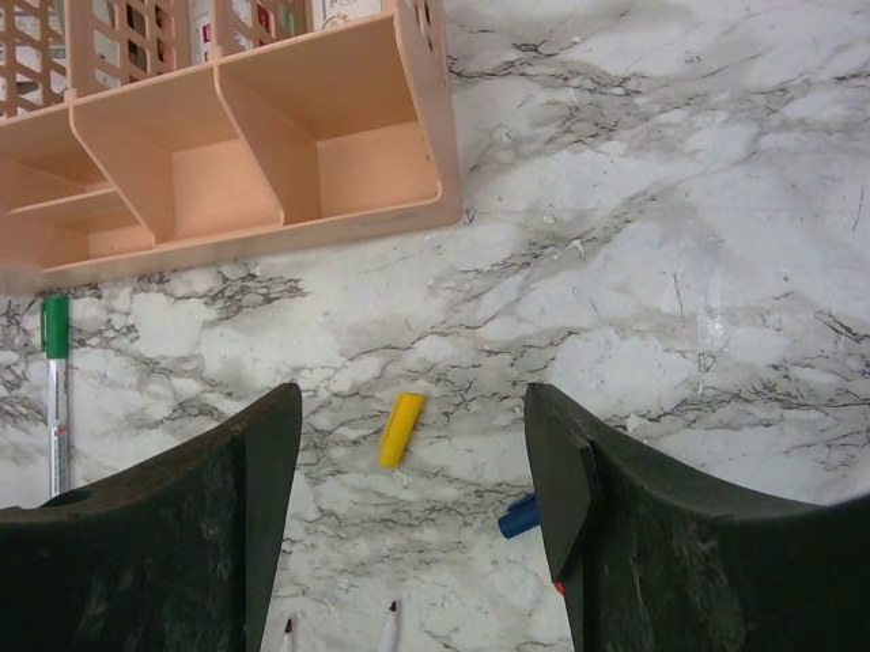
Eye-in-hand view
If the image were flipped only top to bottom, which side of the green cap at (56,306) would the yellow cap at (409,404) be on, left or right?
Right
Would swinging the camera right bring the green cap at (56,306) closer to the middle of the image?
No
